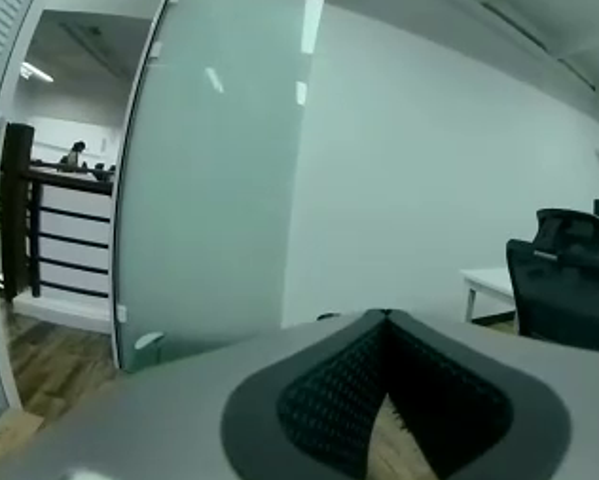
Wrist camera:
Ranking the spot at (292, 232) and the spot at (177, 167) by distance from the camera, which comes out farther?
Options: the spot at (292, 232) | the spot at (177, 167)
the spot at (292, 232)
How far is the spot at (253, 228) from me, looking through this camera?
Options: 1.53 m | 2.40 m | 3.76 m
1.53 m
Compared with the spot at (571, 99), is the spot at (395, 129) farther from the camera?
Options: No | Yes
No
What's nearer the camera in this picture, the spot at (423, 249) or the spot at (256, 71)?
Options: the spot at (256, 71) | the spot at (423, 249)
the spot at (256, 71)
